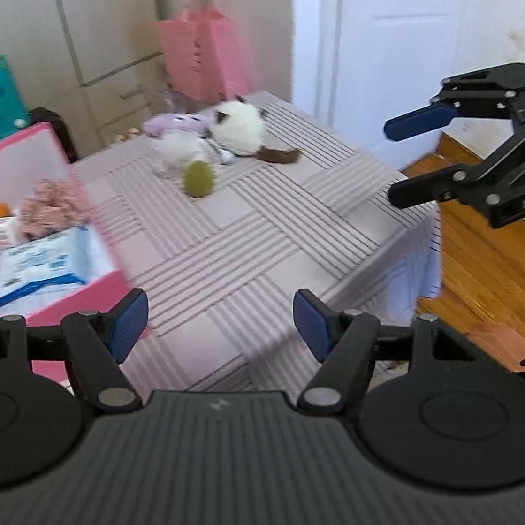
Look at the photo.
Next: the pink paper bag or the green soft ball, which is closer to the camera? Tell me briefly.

I'd say the green soft ball.

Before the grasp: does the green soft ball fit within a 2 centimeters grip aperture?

No

